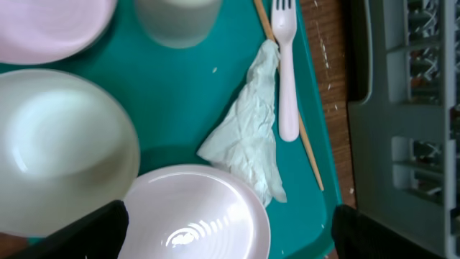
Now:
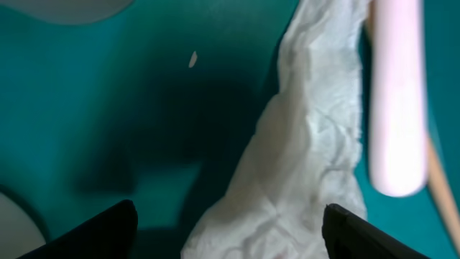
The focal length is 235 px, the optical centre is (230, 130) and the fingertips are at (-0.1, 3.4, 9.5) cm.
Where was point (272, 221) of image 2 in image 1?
[238, 140]
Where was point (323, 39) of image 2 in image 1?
[263, 70]
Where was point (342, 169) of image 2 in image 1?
[267, 123]
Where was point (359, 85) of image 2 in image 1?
[274, 90]
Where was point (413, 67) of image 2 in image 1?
[292, 86]
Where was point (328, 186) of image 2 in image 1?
[261, 129]
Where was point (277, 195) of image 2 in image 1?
[241, 129]
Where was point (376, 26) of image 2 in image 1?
[280, 70]
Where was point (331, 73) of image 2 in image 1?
[265, 83]
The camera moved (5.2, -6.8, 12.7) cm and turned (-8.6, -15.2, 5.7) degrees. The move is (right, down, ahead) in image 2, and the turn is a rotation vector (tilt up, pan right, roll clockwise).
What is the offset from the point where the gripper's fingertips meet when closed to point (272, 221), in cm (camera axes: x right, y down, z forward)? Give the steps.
Match in image 1: (238, 140)
Lens distortion: small
Corrected for the turn = (238, 140) rotated by (8.6, 15.2, -5.7) degrees = (302, 100)
Parallax in y = 100 - 221 = -121 px
Pixels from centre = 100 - 130 = -30 px
Depth = (focal length · move down - pixels from centre · move ahead) / parallax = (235 · (-6.8) - (-30) · 12.7) / (-121) = (-1598 - (-381)) / (-121) = -1217 / (-121) = 10.1 cm
Right of the camera = (x - centre x) · depth / focal length = (272 - 230) · 10.1 / 235 = 1.8 cm
Down from the camera = (y - centre y) · depth / focal length = (221 - 130) · 10.1 / 235 = 3.9 cm
Offset = (right, down, depth) - fingertips = (1.8, 3.9, 10.1) - (-0.1, 3.4, 9.5) = (1.9, 0.5, 0.6) cm
Would closing now pinch that exact spot? yes
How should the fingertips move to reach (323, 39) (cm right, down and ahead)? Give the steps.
Match in image 1: (263, 70)
Lens distortion: small, but the parallax is too slight for a reliable depth
Depth by eye ≈ 8.3 cm
Right of the camera = (x - centre x) · depth / focal length = (323 - 230) · 8.3 / 235 = 3.3 cm
Down from the camera = (y - centre y) · depth / focal length = (39 - 130) · 8.3 / 235 = -3.2 cm
Offset = (right, down, depth) - fingertips = (3.3, -3.2, 8.3) - (-0.1, 3.4, 9.5) = (3.4, -6.6, -1.2) cm
Would closing now pinch that exact spot? no
